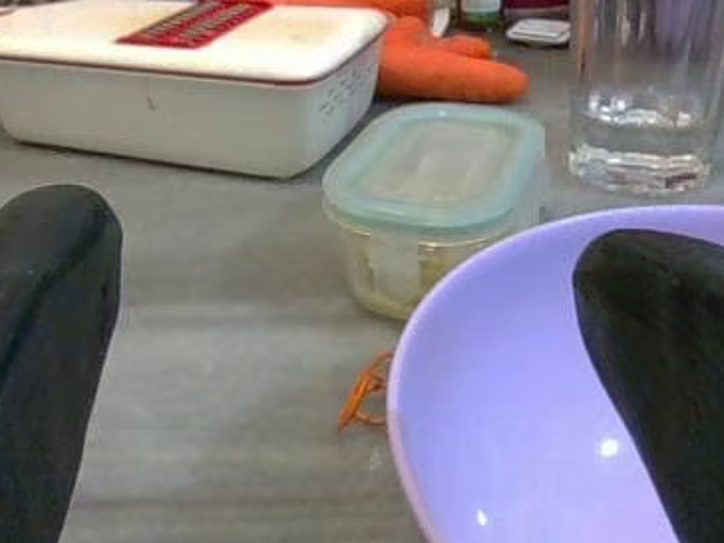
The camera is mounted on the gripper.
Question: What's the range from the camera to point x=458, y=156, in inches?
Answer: 11.2 inches

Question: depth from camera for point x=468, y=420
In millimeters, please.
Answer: 174 millimeters

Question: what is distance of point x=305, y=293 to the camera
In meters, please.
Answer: 0.294 meters

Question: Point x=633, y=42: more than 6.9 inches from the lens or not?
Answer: yes

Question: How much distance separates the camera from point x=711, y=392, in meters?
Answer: 0.080 meters

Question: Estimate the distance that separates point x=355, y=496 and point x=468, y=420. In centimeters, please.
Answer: 5.3 centimeters

